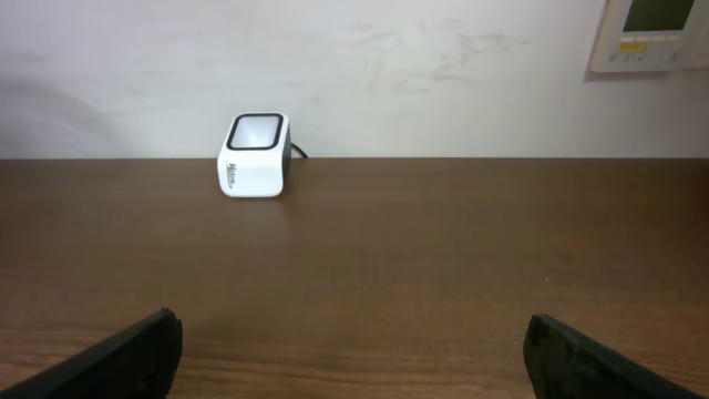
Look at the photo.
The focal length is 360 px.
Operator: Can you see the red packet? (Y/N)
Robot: N.
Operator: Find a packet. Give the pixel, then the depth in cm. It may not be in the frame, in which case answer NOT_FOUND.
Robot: NOT_FOUND
